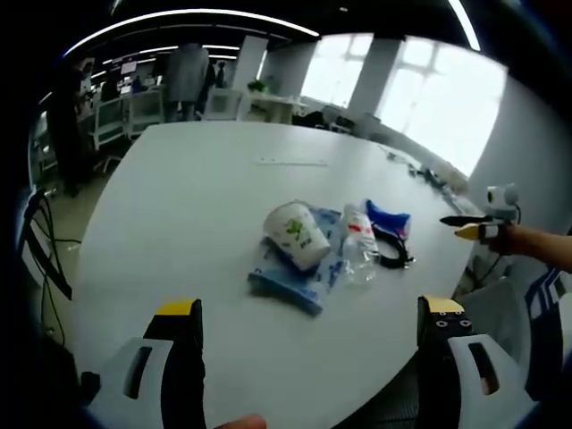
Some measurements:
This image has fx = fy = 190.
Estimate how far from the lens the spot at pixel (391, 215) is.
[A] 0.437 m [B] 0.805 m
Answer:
A
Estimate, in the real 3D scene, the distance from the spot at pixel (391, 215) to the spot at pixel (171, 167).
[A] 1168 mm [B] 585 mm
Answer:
B
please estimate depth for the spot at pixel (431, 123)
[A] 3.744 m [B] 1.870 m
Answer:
B
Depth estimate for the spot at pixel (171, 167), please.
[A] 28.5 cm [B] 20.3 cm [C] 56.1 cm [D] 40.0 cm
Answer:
D
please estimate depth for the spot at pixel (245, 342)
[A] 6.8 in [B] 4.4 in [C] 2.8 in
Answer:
A
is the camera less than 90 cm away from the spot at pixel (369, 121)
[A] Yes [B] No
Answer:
B
